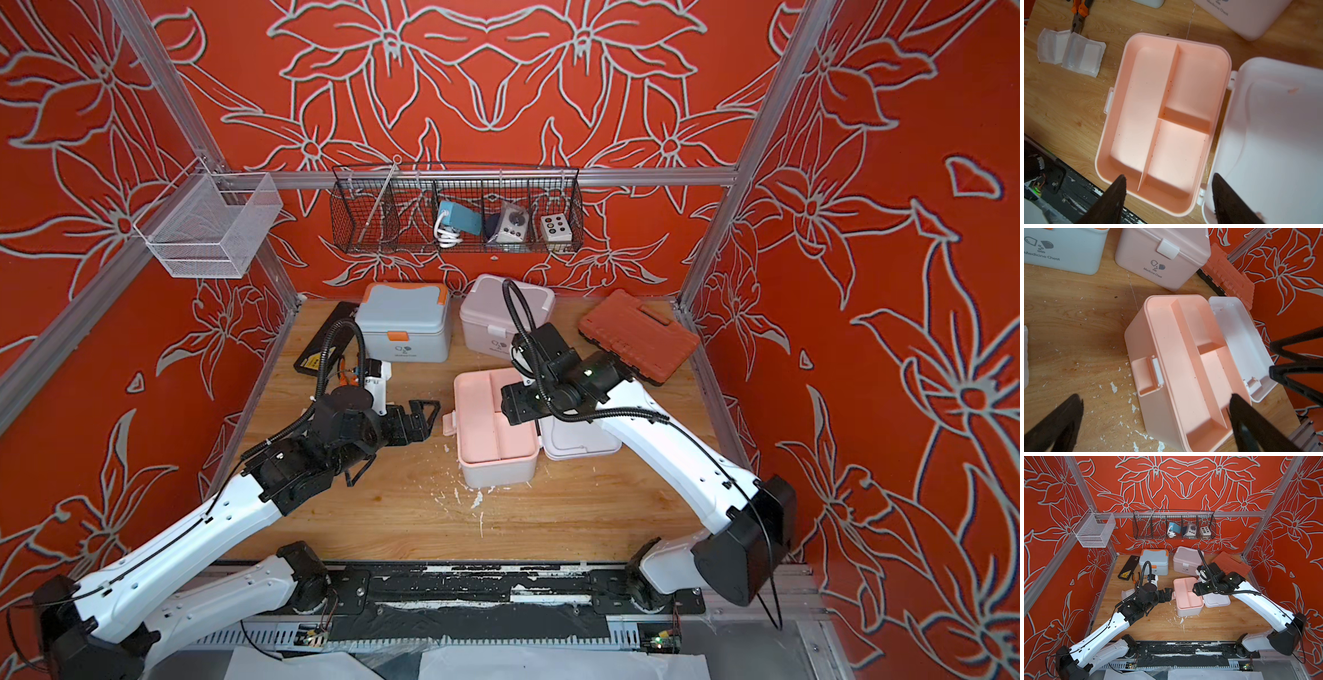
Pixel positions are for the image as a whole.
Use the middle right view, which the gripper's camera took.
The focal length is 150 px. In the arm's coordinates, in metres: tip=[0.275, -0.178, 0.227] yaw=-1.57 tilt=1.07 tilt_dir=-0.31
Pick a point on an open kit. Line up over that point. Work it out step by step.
Open kit: at (1182, 361)
Where the gripper would land: (1099, 406)
Gap right in the image ~ 0.108 m
Gap up in the image ~ 0.060 m
Image right, in the arm's axes = (cos(yaw), sin(yaw)) = (cos(-1.57), sin(-1.57)) = (0.001, -1.000)
Image up, in the arm's axes = (-sin(yaw), cos(yaw)) = (1.000, 0.001)
Move = gap right * image right + gap up * image up = 0.108 * (0.001, -1.000) + 0.060 * (1.000, 0.001) = (0.060, -0.108) m
New position = tip + move = (0.275, -0.178) + (0.060, -0.108) = (0.335, -0.286) m
Distance to move = sqrt(0.060**2 + (-0.108)**2) = 0.124 m
Lined up before the move (within 0.02 m)? 0.124 >= 0.02, so no
